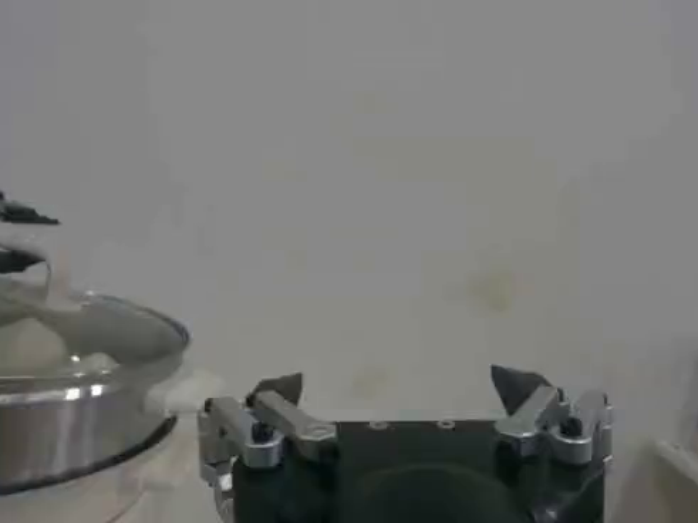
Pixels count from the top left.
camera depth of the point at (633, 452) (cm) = 68.2
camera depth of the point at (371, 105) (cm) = 68.7
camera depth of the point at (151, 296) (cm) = 71.1
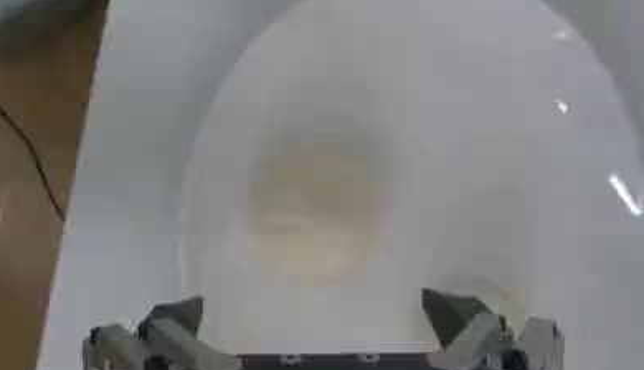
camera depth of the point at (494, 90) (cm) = 35.3
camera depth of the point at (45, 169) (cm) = 94.2
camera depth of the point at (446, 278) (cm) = 35.7
